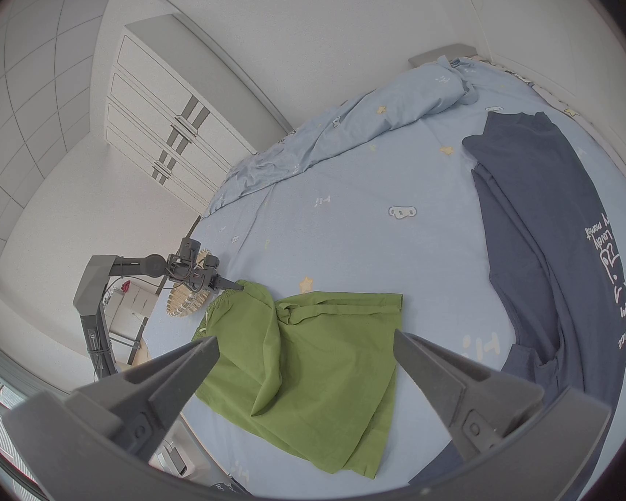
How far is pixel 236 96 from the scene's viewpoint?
115.8 centimetres

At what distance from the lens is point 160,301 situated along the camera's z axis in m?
0.952

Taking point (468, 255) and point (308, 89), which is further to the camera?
point (308, 89)

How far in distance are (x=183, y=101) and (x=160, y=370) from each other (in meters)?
1.689

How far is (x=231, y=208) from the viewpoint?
0.969 meters

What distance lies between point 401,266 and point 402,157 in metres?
0.292

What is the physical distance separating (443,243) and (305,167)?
55.3 cm

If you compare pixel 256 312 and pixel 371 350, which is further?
pixel 256 312

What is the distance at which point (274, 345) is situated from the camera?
0.920 ft

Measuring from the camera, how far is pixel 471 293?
206 millimetres

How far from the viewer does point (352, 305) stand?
0.275 meters

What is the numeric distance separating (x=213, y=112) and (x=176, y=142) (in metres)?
0.586

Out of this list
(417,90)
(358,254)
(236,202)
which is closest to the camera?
(358,254)

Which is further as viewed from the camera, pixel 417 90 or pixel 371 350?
pixel 417 90

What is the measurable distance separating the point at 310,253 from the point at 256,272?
180 mm

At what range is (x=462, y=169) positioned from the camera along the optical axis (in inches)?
11.64

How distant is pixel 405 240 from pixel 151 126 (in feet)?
6.917

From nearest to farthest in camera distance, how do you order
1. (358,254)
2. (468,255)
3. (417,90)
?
(468,255)
(358,254)
(417,90)

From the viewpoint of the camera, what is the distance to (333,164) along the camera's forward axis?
581mm

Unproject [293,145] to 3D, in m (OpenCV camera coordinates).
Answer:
(-0.082, -0.463, 0.759)

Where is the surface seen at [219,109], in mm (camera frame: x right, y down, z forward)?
(-647, -994, 1040)

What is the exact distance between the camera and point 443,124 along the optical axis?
38.2 cm

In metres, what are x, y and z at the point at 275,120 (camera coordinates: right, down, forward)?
(-0.328, -1.186, 1.496)
